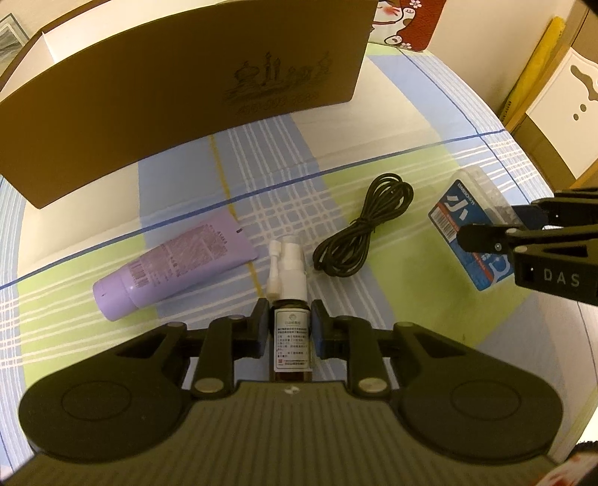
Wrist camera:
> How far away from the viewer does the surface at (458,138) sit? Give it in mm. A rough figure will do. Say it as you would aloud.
Two hundred fifty-eight millimetres.
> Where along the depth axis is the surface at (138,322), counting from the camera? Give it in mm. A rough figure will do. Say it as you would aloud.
One hundred sixty millimetres.
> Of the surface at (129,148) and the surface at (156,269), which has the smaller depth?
The surface at (156,269).
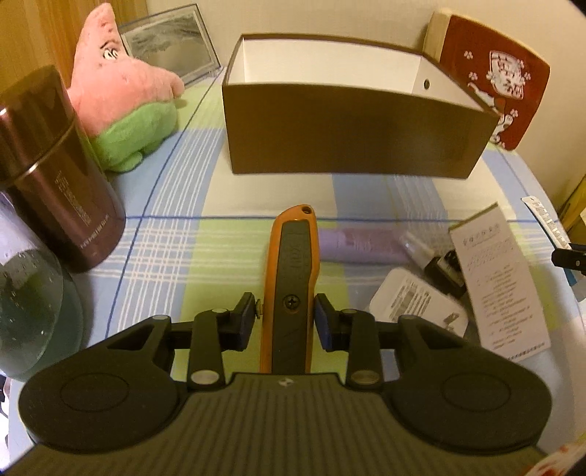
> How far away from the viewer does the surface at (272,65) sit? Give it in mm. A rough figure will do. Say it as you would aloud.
Four hundred twenty millimetres.
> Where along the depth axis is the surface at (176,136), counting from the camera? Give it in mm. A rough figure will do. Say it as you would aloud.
Three hundred seventy-two millimetres.
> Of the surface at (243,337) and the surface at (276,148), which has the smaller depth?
The surface at (243,337).
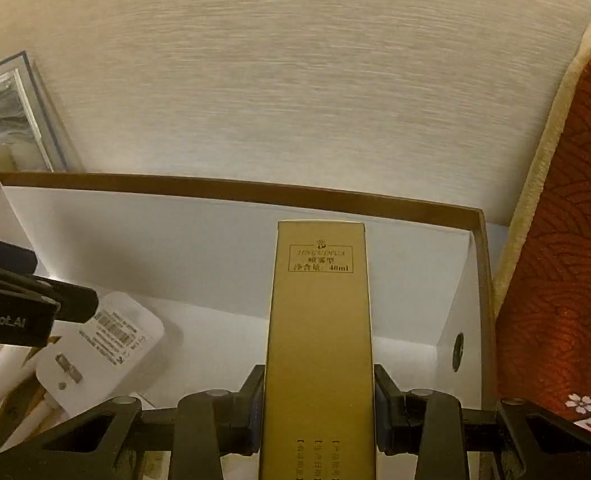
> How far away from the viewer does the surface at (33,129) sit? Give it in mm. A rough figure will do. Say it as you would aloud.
Three hundred ninety-five millimetres.
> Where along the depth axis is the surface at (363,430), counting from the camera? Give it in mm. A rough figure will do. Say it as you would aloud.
One hundred seven millimetres.
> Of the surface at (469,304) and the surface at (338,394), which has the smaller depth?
The surface at (338,394).
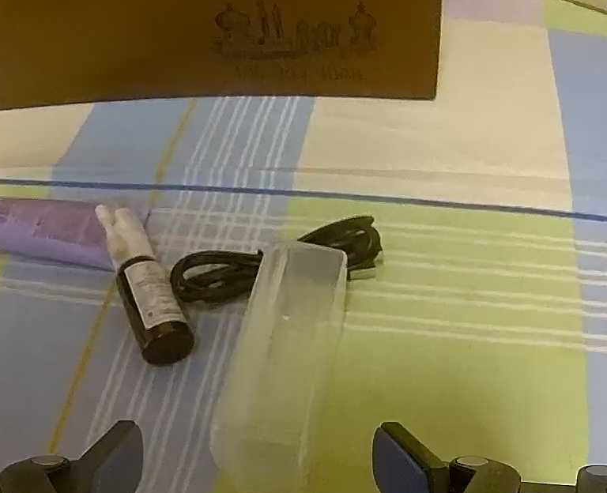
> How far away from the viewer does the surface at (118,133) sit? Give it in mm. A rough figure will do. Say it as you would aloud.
Three hundred forty-eight millimetres.
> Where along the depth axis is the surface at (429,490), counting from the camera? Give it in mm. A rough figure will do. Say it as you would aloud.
Ninety-five millimetres.
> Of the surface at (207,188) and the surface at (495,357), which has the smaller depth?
The surface at (495,357).
